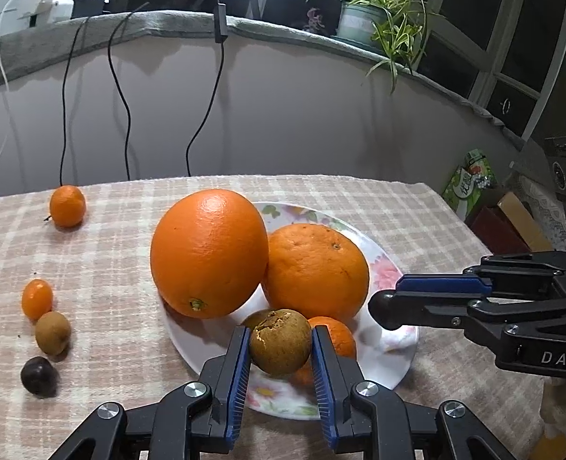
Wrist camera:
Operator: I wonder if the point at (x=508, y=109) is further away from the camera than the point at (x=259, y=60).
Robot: yes
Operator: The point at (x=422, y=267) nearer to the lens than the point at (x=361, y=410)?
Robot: no
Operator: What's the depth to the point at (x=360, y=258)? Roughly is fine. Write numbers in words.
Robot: eighteen centimetres
